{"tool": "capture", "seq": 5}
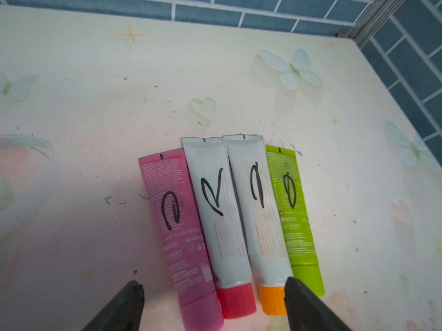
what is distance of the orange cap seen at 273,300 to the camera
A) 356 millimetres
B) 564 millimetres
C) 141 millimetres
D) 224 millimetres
C
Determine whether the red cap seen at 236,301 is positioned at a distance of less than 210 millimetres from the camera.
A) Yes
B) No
A
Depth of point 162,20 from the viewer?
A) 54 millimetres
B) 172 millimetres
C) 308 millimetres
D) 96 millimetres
C
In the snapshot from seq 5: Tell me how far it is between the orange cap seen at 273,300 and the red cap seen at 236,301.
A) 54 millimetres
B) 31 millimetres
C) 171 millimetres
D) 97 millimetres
B
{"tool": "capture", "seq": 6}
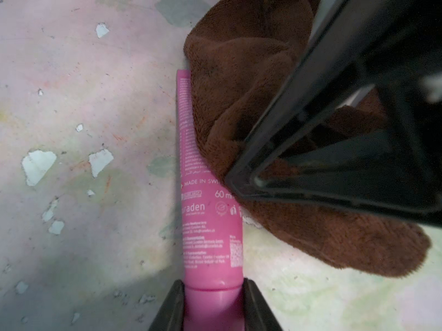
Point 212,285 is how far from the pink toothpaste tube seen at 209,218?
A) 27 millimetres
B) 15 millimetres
A
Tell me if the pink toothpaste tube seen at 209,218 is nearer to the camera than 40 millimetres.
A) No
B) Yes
A
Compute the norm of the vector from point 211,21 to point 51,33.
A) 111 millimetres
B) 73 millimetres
A
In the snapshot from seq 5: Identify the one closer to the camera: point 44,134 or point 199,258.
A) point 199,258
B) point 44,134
A
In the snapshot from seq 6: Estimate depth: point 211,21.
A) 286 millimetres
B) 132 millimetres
B
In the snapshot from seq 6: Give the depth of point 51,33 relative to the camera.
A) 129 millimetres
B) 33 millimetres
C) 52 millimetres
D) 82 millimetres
A
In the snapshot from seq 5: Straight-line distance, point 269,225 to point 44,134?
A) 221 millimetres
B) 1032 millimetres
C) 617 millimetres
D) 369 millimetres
A
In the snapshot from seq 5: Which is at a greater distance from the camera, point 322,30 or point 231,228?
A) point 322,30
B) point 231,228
A
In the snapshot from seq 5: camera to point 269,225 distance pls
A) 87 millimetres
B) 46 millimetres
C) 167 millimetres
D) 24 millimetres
C
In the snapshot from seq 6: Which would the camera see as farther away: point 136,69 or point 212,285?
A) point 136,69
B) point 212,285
A
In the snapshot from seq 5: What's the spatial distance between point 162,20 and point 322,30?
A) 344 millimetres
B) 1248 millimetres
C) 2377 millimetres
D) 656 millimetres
A
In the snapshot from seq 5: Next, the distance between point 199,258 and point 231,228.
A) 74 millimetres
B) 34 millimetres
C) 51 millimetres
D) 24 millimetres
B
